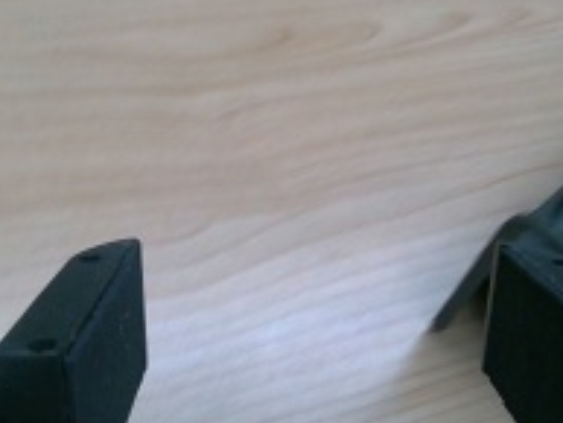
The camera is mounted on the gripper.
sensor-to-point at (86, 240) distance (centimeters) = 19.5
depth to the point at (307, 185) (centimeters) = 22.6
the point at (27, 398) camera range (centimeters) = 7.0
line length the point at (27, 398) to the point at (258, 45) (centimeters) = 22.1
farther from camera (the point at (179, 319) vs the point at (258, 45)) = point at (258, 45)
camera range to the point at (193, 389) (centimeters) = 17.2
